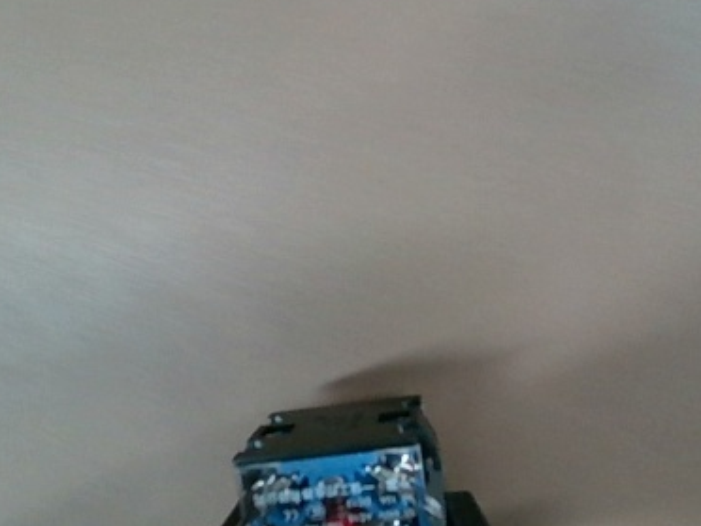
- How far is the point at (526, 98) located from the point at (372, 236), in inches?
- 1.7 in.
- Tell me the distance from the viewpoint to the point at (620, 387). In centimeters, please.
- 15.4 cm.
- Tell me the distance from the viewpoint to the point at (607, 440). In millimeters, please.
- 157 mm.
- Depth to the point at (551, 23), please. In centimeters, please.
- 14.4 cm.
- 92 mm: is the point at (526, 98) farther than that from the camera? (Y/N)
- Y.
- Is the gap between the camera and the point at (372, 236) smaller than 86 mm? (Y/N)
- N.
